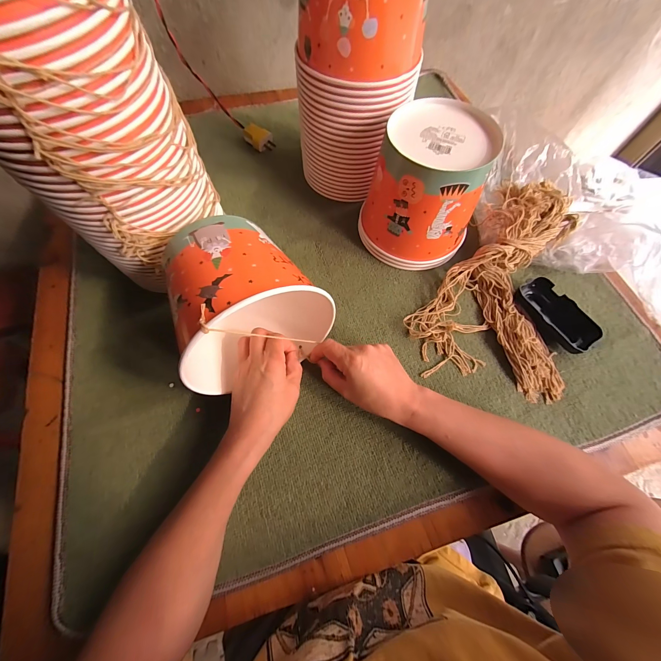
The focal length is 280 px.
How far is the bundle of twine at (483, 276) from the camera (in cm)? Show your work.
Edge pixels: (531, 182), (531, 402)
Real size ~ 31.3 cm
Size in the image = 402 - 182 = 220 px
Distance = focal length * real size / size in the image = 280 * 31.3 / 220 = 39.8 cm
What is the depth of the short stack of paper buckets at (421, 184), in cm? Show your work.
Edge pixels: (458, 99), (391, 266)
Real size ~ 24.8 cm
Size in the image = sqrt((458 - 391)**2 + (266 - 99)**2) = 180 px
Distance = focal length * real size / size in the image = 280 * 24.8 / 180 = 38.6 cm
